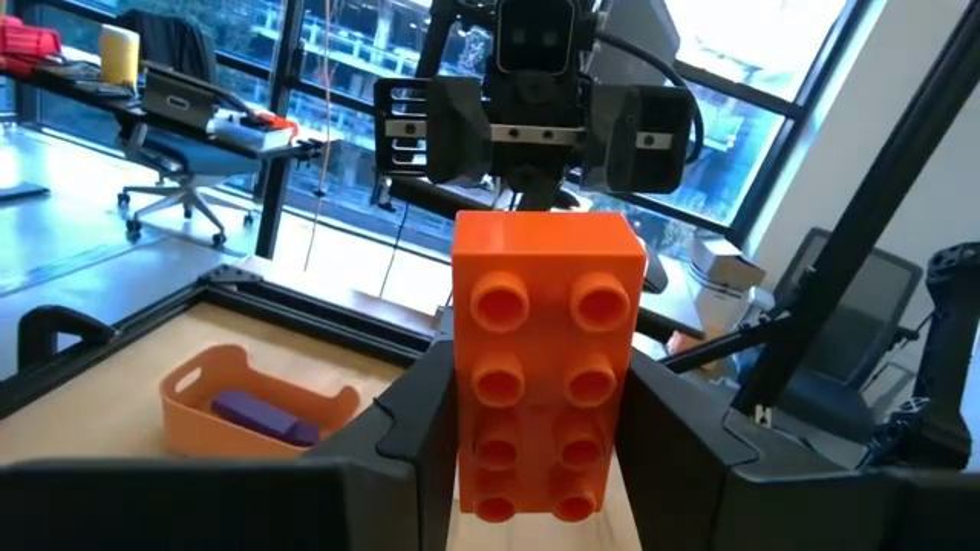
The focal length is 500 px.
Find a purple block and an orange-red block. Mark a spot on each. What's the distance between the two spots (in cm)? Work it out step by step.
Purple block: pixel (261, 410), depth ~ 45.8 cm
Orange-red block: pixel (544, 368), depth ~ 8.9 cm
Gap in the image plane ~ 25.0 cm
Depth gap = 45.8 - 8.9 = 36.9 cm
Total distance = sqrt(gap in the image plane**2 + depth gap**2) = sqrt(25.0**2 + 36.9**2) = 44.6 cm
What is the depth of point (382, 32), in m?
3.13
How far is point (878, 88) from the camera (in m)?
2.74
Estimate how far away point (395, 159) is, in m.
0.31
